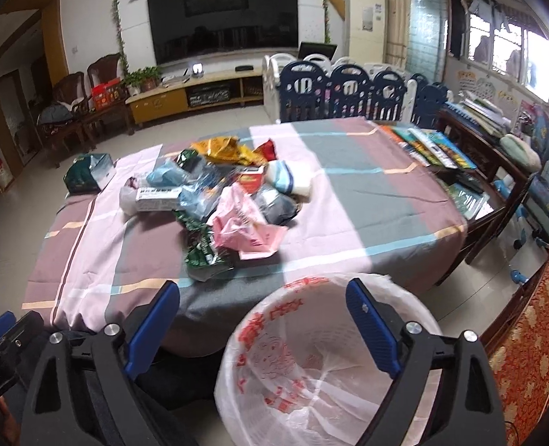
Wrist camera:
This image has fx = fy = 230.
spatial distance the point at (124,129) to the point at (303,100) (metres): 2.12
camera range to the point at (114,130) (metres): 2.11
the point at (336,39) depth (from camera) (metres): 2.11
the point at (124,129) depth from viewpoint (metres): 2.11
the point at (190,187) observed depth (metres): 0.36
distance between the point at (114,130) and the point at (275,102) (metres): 2.07
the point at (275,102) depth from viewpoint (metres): 1.59
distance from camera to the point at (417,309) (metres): 0.24
